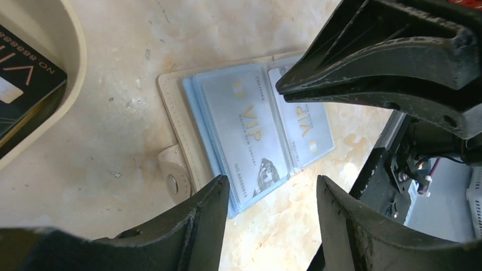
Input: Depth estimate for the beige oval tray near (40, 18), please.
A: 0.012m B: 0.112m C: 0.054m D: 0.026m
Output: B
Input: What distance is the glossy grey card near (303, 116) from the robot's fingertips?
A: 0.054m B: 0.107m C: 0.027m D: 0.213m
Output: B
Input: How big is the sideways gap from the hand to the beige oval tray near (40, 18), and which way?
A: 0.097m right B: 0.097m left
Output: B
